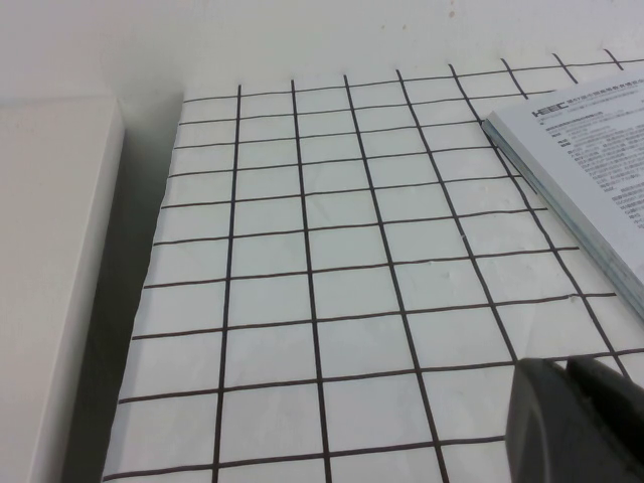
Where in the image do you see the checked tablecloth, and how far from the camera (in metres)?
(302, 281), 0.361 metres

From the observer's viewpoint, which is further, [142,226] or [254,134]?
[142,226]

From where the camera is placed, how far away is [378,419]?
287 millimetres

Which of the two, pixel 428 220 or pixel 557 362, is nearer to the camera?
pixel 557 362

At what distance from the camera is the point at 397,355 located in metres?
0.32

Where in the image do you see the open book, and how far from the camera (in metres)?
(578, 150), 0.421 metres

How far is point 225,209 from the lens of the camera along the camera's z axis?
0.42 meters

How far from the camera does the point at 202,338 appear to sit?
1.078 ft

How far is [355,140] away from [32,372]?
285 mm

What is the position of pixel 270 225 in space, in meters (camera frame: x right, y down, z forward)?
(-0.032, -0.016, 0.402)

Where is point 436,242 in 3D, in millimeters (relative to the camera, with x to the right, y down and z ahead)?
(74, -5, 383)

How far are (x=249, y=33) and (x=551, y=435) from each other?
1.668ft

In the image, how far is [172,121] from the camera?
583 millimetres

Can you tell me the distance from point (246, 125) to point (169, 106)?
0.348 feet

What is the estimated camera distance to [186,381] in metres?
0.31

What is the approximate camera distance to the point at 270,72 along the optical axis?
0.56m

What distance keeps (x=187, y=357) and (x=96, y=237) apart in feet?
0.50

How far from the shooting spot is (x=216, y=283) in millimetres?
362

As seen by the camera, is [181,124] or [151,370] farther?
[181,124]
